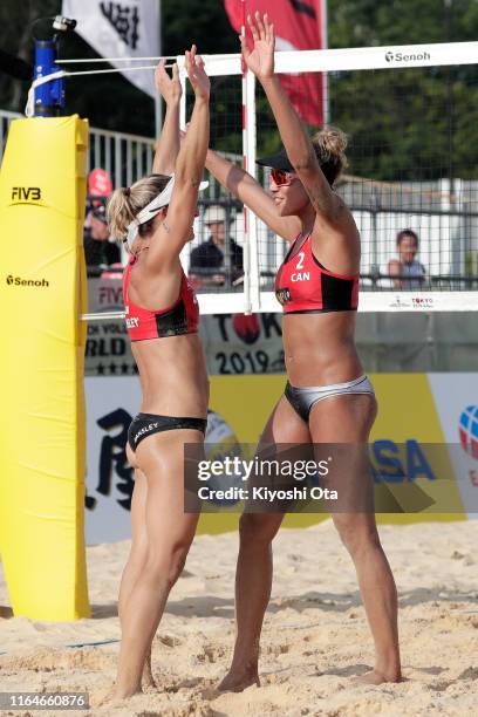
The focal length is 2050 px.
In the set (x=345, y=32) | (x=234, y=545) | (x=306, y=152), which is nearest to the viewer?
(x=306, y=152)

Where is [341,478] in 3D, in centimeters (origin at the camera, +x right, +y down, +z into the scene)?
(40, 47, 804)

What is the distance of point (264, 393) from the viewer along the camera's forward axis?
52.2 ft

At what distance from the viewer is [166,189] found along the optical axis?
7784mm

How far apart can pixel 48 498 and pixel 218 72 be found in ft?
8.08

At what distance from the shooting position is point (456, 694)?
777 centimetres

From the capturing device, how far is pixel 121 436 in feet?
50.1

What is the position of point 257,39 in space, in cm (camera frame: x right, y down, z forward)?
(7, -122, 783)

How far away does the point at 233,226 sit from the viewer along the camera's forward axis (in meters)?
20.4

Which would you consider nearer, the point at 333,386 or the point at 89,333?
the point at 333,386

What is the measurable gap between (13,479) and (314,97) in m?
9.12

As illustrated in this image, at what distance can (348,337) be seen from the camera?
8254 millimetres

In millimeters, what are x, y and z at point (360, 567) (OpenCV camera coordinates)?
(470, 811, 7943)

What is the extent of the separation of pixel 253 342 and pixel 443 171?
31245 mm

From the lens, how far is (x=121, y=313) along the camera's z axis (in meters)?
10.8

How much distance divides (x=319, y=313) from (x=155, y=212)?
31.7 inches

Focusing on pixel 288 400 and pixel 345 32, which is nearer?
pixel 288 400

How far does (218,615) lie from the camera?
11.4 m

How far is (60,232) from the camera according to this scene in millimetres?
10846

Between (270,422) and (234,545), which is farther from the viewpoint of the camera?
(234,545)

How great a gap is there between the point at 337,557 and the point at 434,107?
3935cm

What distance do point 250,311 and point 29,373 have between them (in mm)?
1255

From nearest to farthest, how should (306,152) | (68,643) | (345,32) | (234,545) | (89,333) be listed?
1. (306,152)
2. (68,643)
3. (234,545)
4. (89,333)
5. (345,32)
